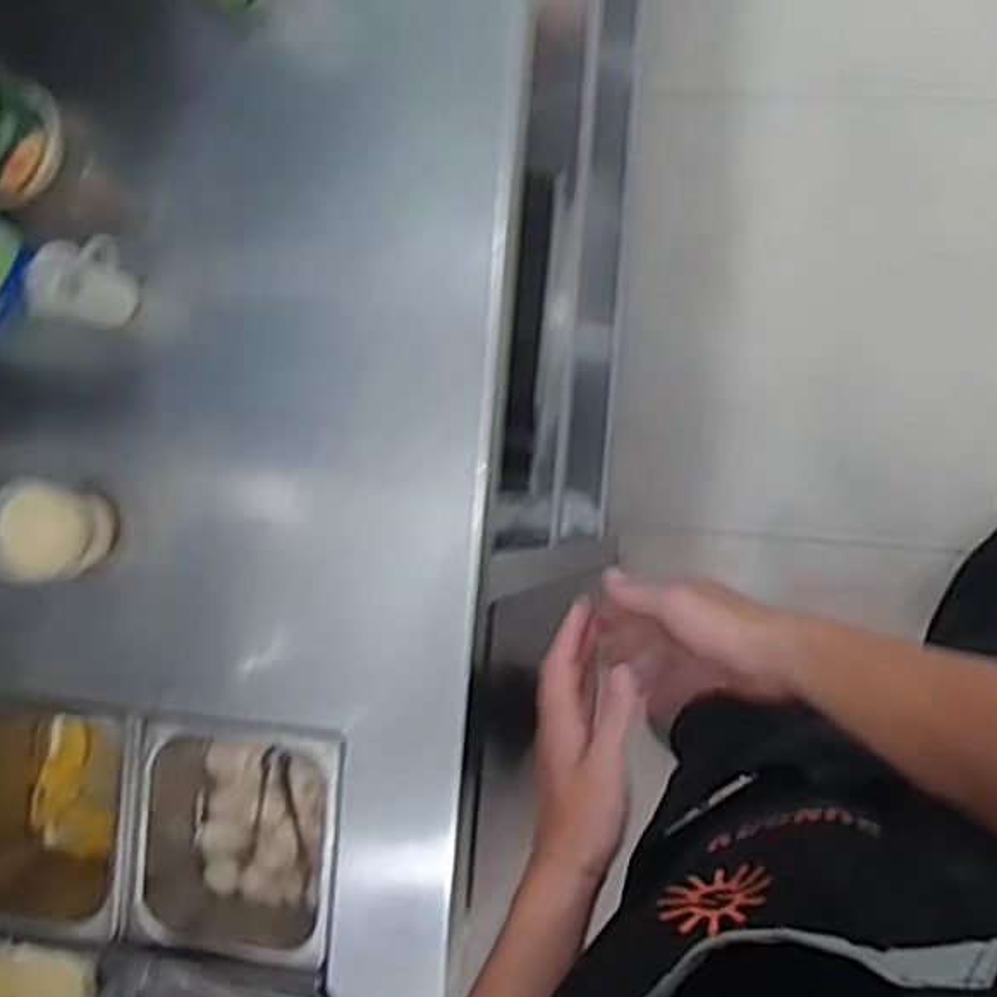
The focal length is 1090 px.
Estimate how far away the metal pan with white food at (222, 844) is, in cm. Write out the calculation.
Edges: (249, 728), (228, 958)
Physical span ~ 17.5 cm
Span in pixels = sqrt((249 - 228)**2 + (958 - 728)**2) = 231 px
Distance = focal length * physical span / span in pixels = 1090 * 17.5 / 231 = 82.6 cm
